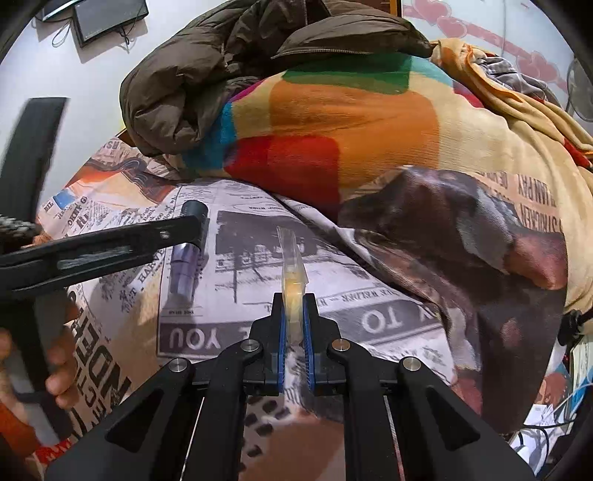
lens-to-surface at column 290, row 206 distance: 25 cm
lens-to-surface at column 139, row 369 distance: 13 cm
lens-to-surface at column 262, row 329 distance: 8 cm
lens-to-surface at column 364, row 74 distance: 20 cm
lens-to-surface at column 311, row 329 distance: 8 cm
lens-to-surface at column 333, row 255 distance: 18 cm
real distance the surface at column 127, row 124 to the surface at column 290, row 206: 25 cm
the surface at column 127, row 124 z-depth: 22 cm
